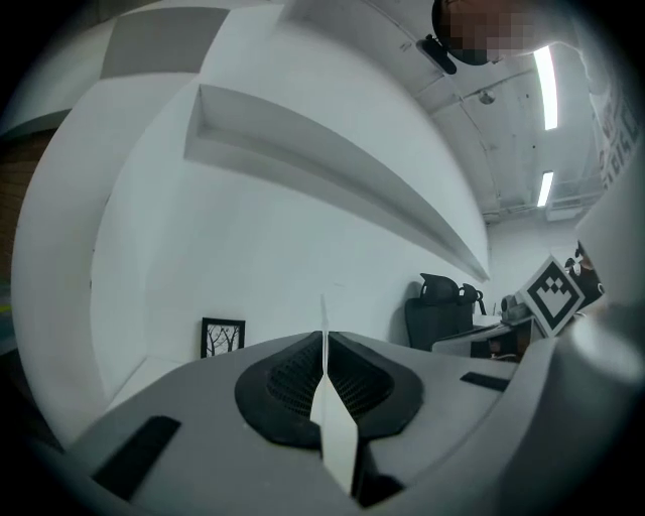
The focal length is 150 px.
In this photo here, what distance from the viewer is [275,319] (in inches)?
16.19

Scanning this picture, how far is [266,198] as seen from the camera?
427 millimetres

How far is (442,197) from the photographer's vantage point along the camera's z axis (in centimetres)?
79.6

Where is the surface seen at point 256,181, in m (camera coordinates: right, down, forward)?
(-0.204, -0.229, 0.413)

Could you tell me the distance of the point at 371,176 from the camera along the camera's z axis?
55.8 cm

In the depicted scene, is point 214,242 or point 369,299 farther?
point 369,299

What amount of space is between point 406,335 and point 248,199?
97.5cm

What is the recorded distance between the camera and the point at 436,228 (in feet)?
2.915

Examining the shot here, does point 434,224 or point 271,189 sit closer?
point 271,189

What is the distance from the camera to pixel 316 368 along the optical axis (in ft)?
0.296

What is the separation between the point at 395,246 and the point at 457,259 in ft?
4.095

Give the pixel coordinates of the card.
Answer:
(333, 424)

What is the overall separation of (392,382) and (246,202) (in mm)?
478

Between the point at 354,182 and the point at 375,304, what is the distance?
0.532 metres

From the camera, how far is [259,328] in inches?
15.18

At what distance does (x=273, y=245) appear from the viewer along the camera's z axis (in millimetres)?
430

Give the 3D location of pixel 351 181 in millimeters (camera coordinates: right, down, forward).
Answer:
(116, -319, 600)

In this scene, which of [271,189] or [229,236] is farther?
[271,189]
